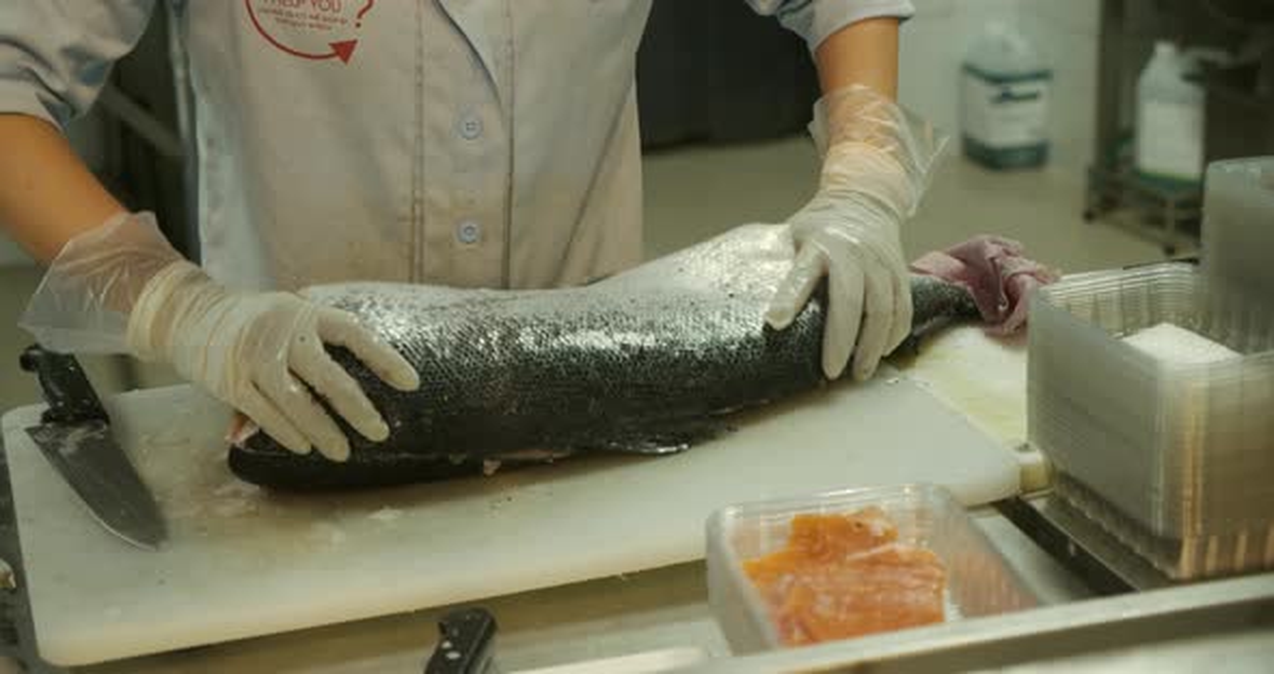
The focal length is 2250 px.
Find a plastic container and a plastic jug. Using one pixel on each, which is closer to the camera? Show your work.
Plastic container: at (912, 523), depth ≈ 146.8 cm
Plastic jug: at (1005, 100), depth ≈ 431.7 cm
Comparison: 146.8 < 431.7
Closer to the camera: plastic container
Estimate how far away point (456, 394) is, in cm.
175.4
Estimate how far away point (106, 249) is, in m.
1.811
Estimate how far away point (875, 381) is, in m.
1.908
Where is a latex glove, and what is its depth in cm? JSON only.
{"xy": [219, 335], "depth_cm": 172.8}
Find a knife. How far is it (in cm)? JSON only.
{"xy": [89, 450], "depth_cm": 178.9}
